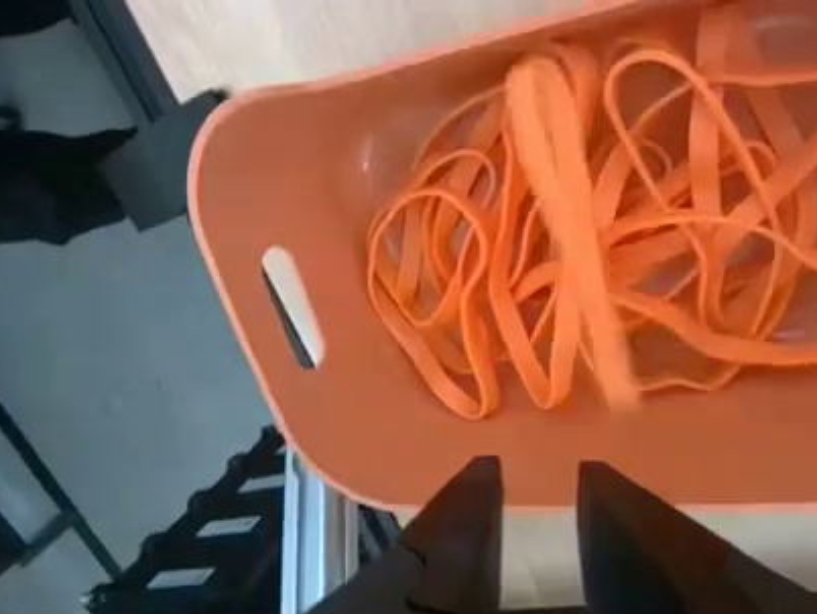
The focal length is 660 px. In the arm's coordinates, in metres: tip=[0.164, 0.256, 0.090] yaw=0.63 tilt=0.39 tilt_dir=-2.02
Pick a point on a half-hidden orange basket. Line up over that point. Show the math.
Half-hidden orange basket: at (645, 440)
Where the gripper would land: (621, 306)
Gap right in the image ≈ 0.011 m
Gap up in the image ≈ -0.027 m
Image right, in the arm's axes = (cos(yaw), sin(yaw)) = (cos(0.63), sin(0.63)) = (0.808, 0.589)
Image up, in the arm's axes = (-sin(yaw), cos(yaw)) = (-0.589, 0.808)
Move = gap right × image right + gap up × image up = 0.011 × (0.808, 0.589) + (-0.027) × (-0.589, 0.808) = (0.025, -0.015) m
New position = tip + move = (0.164, 0.256) + (0.025, -0.015) = (0.189, 0.241) m
Distance to move = √(0.025² + (-0.015)²) = 0.029 m
Lined up already (within 0.02 m)? 0.029 ≥ 0.02, so no
